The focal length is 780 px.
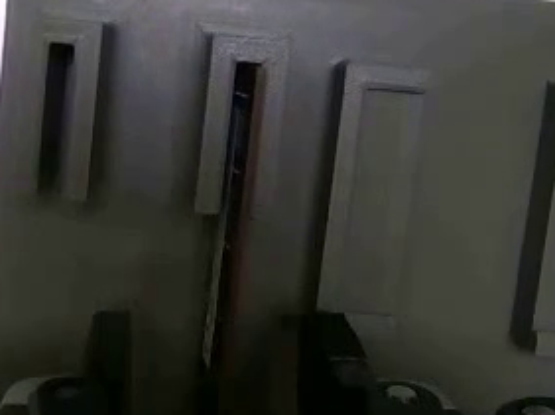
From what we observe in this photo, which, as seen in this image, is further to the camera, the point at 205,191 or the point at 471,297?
the point at 471,297

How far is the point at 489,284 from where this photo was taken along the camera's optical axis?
183 mm

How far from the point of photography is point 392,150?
16.9 centimetres

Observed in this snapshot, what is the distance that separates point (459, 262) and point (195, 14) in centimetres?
7.9

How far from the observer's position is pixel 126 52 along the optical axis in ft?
0.527

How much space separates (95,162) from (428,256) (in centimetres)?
7.6

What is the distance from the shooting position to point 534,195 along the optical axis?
0.587 ft

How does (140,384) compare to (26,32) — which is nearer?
(26,32)

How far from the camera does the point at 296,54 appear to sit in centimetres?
16.5

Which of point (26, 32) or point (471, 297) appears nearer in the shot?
point (26, 32)

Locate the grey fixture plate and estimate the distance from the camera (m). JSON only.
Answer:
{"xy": [451, 48], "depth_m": 0.170}

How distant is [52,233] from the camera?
167 mm

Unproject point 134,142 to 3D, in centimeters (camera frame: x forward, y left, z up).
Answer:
(16.5, 3.1, 1.4)

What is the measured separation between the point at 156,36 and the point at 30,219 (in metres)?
0.049

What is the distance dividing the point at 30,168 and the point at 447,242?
93 mm

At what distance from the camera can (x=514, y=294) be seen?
0.603 feet

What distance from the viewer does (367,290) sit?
0.173 meters

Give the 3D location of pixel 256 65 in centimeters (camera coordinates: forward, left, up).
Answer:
(16.1, 0.4, 2.9)
